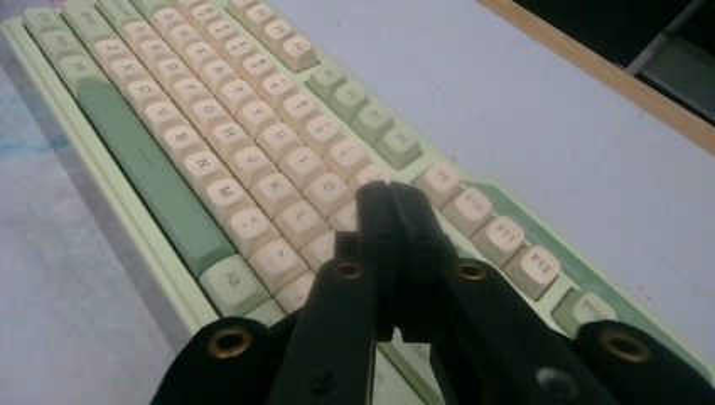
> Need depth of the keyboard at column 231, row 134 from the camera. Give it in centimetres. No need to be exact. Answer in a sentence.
The depth of the keyboard at column 231, row 134 is 17 centimetres.
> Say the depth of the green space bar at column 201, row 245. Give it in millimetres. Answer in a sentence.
From the viewpoint of this photo, the green space bar at column 201, row 245 is 142 millimetres away.
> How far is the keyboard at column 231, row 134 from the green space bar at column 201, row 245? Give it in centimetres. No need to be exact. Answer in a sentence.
distance from the keyboard at column 231, row 134 to the green space bar at column 201, row 245 is roughly 6 centimetres
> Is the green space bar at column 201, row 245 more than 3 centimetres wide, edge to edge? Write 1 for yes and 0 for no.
0
